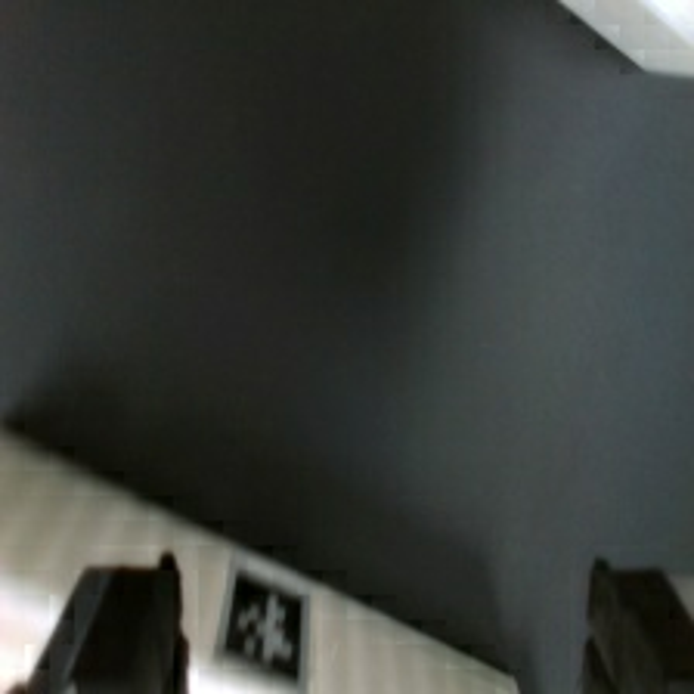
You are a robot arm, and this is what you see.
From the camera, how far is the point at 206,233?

approximately 13.2 cm

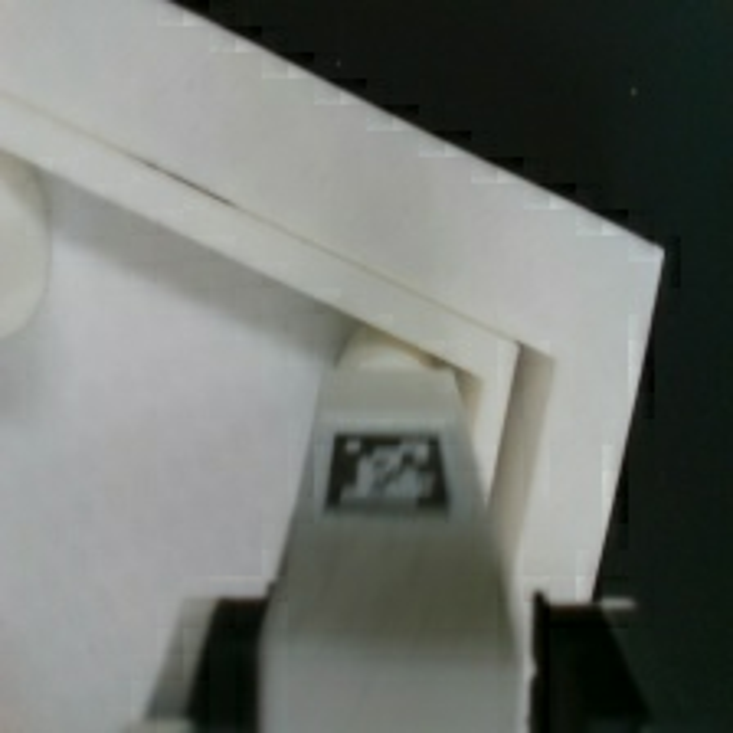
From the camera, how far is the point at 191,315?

approximately 14.3 cm

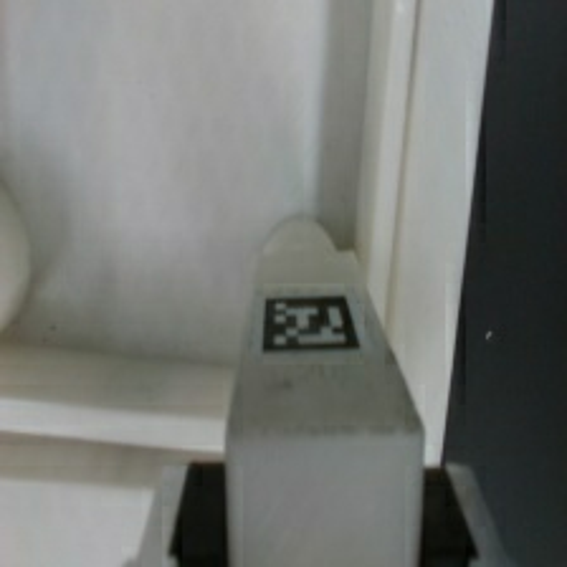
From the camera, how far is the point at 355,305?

approximately 8.8 cm

